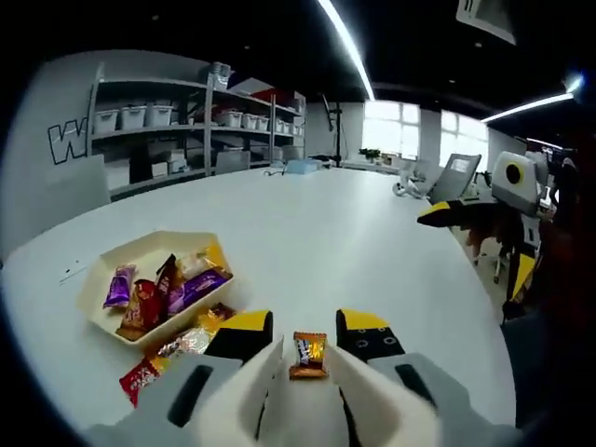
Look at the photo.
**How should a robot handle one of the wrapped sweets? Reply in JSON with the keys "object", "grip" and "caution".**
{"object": "wrapped sweet", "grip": "close the fingers gently on opposite sides", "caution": "avoid squeezing hard, which could crush the sweet or tear the wrapper"}

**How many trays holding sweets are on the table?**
There is one tray holding sweets on the table.

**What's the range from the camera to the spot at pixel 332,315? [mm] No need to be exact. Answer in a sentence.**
The image puts the spot at pixel 332,315 at a depth of 171 mm.

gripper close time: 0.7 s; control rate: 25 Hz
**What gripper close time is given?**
The gripper close time given is 0.7 s.

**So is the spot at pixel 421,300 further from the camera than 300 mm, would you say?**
no

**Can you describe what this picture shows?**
A gripper with yellow-tipped fingers is at a long white table with a small wrapped candy between its fingers, a cream tray of wrapped sweets to the left, and shelves of white bins and bright windows in the background.

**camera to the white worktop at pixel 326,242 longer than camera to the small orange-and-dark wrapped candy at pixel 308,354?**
yes

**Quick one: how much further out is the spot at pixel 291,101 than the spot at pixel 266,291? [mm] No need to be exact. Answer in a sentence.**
The difference in camera distance, the spot at pixel 291,101 minus the spot at pixel 266,291, is 3752 mm.

